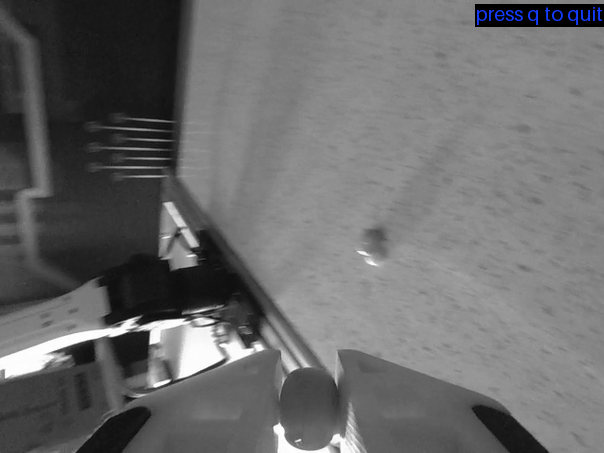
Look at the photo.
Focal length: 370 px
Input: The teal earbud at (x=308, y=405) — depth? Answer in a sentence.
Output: It's roughly 3.3 in from the lens.
